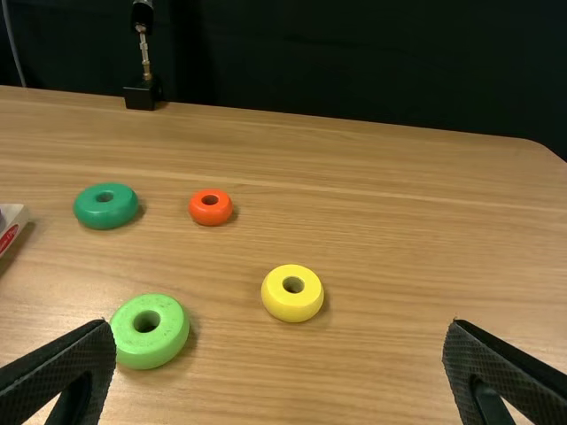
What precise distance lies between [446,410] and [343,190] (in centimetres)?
25.3

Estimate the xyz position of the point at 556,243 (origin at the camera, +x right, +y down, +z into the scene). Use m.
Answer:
(0.307, 0.033, 0.374)

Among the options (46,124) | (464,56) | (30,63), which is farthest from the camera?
(30,63)

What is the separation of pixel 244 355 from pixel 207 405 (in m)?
0.04

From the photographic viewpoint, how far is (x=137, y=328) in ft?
0.76

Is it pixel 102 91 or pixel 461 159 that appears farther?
pixel 102 91

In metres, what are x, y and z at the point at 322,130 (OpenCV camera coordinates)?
(0.071, -0.135, 0.554)

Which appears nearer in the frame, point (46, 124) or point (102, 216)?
point (102, 216)

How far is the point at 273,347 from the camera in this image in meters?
0.25

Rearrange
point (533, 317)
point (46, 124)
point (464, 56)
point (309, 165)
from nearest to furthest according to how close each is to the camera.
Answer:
point (533, 317)
point (309, 165)
point (46, 124)
point (464, 56)

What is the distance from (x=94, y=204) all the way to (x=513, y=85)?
721mm

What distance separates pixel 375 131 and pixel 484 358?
1.755ft

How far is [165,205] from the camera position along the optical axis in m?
0.36

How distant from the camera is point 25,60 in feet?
2.19

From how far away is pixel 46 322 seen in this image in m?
0.24

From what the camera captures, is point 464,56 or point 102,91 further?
point 102,91

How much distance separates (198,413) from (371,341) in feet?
0.43

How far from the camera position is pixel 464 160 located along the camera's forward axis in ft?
1.69

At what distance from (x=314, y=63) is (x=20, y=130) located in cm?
48.8

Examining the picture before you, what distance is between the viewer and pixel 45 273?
0.918 feet

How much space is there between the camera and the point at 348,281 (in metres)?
0.30

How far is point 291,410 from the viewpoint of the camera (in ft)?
0.70

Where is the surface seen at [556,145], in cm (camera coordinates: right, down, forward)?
(56.3, -13.9, 68.6)
